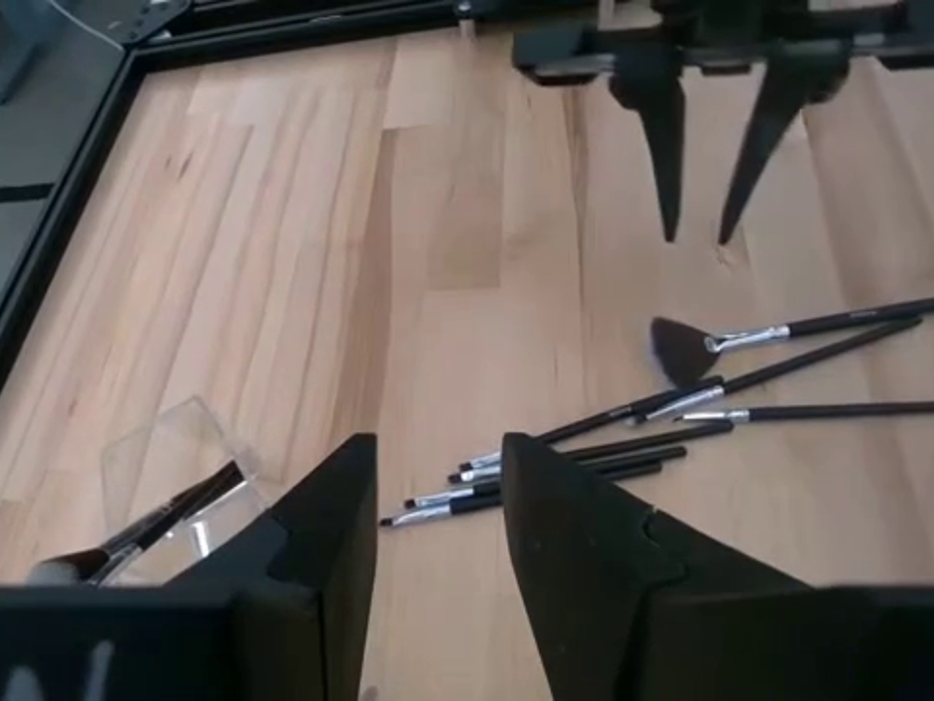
Prompt: What's the left-right separation from the fingertips to the slim dark makeup brush at (687, 349)? Measure in mm. Number only. Use signs: + is right.
Response: 150

Prompt: Left/right offset of the silver ferrule at (726, 341) with respect to the end effector? Measure in mm. Number only. Count right as positive.
Response: 168

Prompt: Which direction, left or right, aligns the end effector with the long dark handle at (861, 318)?
Response: right

